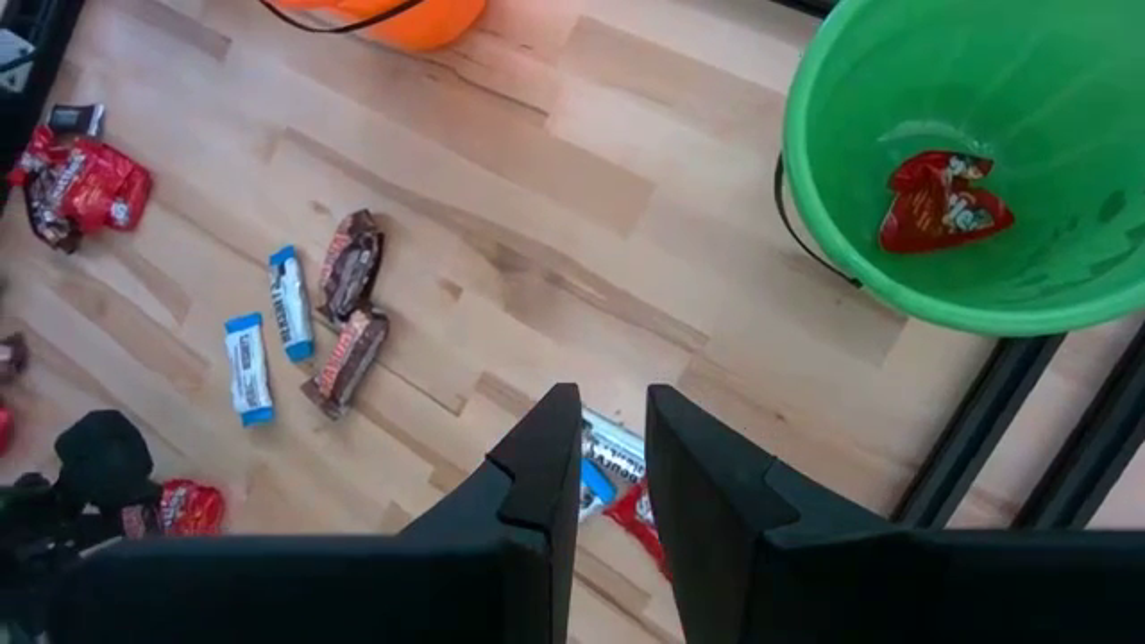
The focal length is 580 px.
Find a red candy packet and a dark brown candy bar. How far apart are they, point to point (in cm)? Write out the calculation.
Red candy packet: pixel (949, 213), depth ~ 32.5 cm
Dark brown candy bar: pixel (331, 385), depth ~ 45.7 cm
Gap across the image ~ 41.6 cm
Depth gap = 45.7 - 32.5 = 13.2 cm
Total distance = sqrt(gap across the image**2 + depth gap**2) = sqrt(41.6**2 + 13.2**2) = 43.6 cm
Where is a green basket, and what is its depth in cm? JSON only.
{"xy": [995, 79], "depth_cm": 30.6}
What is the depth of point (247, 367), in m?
0.490
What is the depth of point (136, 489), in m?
0.440
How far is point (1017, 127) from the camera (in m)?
0.318
